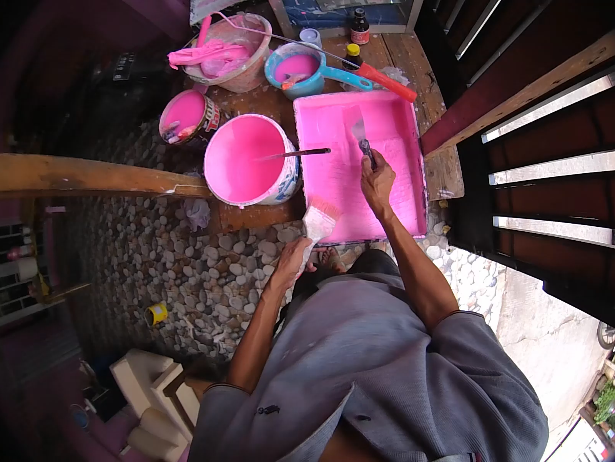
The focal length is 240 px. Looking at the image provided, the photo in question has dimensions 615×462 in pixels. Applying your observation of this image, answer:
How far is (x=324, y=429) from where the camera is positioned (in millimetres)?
145

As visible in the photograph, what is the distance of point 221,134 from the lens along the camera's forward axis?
0.441m

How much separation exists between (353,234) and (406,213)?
0.136 metres

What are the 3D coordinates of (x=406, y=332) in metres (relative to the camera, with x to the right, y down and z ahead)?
(0.140, 0.145, 0.294)

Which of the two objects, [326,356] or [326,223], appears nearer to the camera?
[326,356]

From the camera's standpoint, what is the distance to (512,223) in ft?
4.012

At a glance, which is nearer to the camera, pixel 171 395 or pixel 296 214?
pixel 296 214

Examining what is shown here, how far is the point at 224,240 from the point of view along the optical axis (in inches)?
56.40

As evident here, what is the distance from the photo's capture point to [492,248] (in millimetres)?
780

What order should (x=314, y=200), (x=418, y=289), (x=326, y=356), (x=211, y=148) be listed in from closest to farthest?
1. (x=326, y=356)
2. (x=418, y=289)
3. (x=211, y=148)
4. (x=314, y=200)

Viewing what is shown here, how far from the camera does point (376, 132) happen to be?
52.2 cm

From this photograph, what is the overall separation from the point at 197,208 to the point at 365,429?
2.014 feet

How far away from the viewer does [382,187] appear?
42.7 cm

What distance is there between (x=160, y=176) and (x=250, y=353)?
14.52 inches

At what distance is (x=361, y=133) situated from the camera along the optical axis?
1.596ft

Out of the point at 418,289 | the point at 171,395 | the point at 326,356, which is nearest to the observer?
the point at 326,356

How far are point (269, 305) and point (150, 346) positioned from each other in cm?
222.3

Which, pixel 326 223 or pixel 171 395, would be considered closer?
pixel 326 223

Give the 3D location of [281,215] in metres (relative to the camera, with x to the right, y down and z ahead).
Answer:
(-0.069, -0.040, 0.611)

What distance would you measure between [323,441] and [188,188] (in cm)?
51.4

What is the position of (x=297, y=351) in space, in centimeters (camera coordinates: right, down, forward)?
(-1.5, 16.5, 29.7)

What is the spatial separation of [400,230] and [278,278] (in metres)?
0.237

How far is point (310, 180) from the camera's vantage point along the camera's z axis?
1.789ft
